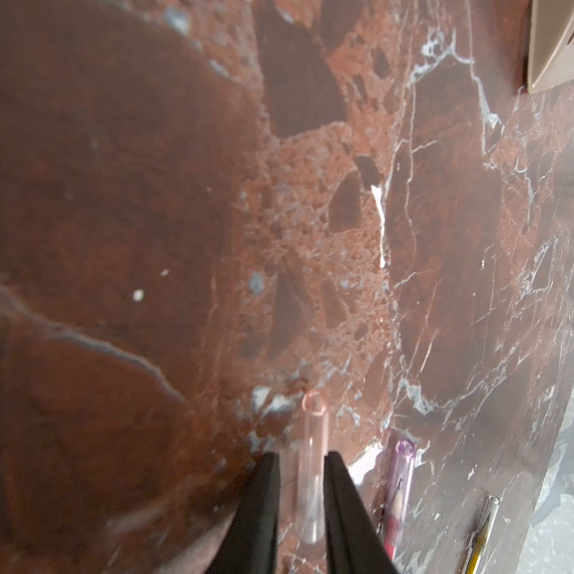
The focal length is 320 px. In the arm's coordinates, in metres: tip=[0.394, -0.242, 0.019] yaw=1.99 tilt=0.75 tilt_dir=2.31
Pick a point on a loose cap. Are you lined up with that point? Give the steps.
Loose cap: pixel (314, 427)
Spot straight below the gripper: (285, 455)
Error right in the picture ~ 0.010 m
Error up in the picture ~ 0.007 m
Picture right, in the arm's axes = (cos(yaw), sin(yaw)) = (cos(1.99), sin(1.99)) = (-0.407, 0.913)
Picture up, in the arm's axes = (-sin(yaw), cos(yaw)) = (-0.913, -0.407)
Move = error right * picture right + error up * picture up = 0.010 * (-0.407, 0.913) + 0.007 * (-0.913, -0.407) = (-0.010, 0.006) m
Goal = tip + move = (0.394, -0.242) + (-0.010, 0.006) = (0.384, -0.236) m
Distance to move = sqrt((-0.010)**2 + 0.006**2) = 0.012 m
Lined up (within 0.02 m)? 0.012 < 0.02, so yes
